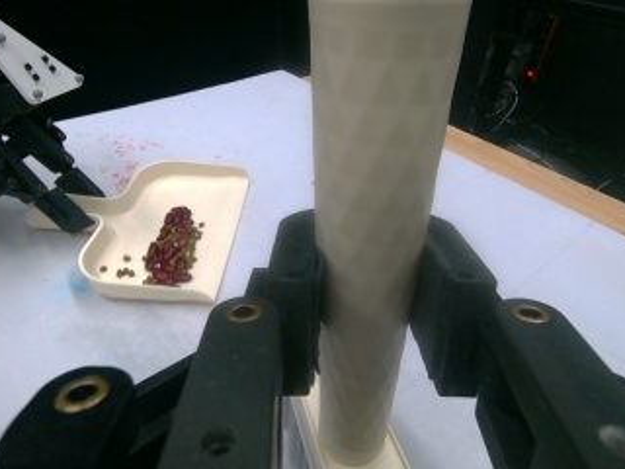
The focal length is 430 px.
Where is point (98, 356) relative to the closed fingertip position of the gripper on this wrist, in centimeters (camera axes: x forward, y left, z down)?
(16.5, 15.0, 7.2)

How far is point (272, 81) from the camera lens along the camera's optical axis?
0.67 m

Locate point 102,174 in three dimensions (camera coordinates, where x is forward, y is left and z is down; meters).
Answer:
(0.444, 0.216, -0.062)

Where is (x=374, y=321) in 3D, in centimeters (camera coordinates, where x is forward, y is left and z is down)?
(9.0, -1.3, 1.8)

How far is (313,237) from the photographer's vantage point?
91mm

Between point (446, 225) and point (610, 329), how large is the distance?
11.41 inches

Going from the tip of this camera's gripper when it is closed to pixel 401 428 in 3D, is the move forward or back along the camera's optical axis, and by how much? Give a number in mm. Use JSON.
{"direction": "forward", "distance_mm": 116}

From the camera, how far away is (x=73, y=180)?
0.36m

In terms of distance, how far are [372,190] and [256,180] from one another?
0.38m

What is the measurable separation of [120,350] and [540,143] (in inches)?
78.16

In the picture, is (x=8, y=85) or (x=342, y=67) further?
(x=8, y=85)

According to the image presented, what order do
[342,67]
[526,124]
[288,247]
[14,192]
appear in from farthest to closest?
[526,124]
[14,192]
[288,247]
[342,67]

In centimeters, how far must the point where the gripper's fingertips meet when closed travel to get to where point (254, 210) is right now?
30.2

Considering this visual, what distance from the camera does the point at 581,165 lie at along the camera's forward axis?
1672 mm

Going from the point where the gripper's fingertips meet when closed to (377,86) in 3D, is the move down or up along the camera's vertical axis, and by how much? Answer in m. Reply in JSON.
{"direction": "up", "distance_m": 0.029}

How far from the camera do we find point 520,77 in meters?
1.78

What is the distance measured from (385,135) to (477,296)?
32mm

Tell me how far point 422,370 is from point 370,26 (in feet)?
0.75

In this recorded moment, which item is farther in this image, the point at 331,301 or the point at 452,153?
the point at 452,153

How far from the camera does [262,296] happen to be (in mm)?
77

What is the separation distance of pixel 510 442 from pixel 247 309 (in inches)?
1.87

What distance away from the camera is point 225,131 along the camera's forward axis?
0.53 metres

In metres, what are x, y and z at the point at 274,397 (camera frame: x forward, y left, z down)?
(0.054, 0.005, 0.021)

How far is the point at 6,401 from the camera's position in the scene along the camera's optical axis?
0.823 feet

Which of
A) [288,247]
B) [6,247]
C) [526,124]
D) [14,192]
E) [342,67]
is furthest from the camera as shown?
[526,124]

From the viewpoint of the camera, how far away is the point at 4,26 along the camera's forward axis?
27.6 centimetres
